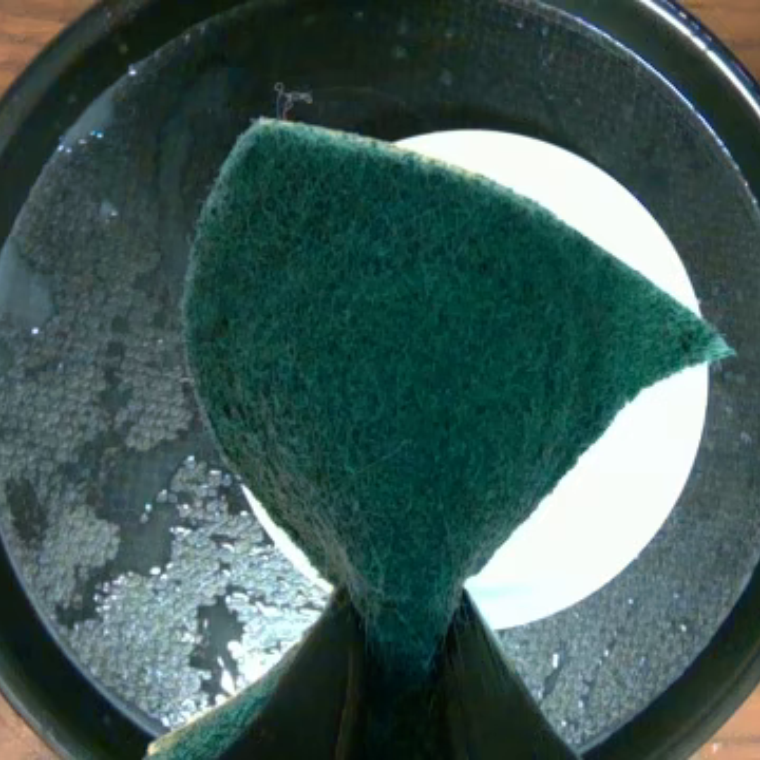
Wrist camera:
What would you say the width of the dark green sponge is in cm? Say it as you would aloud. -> Six centimetres
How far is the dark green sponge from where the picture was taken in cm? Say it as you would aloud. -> Eight centimetres
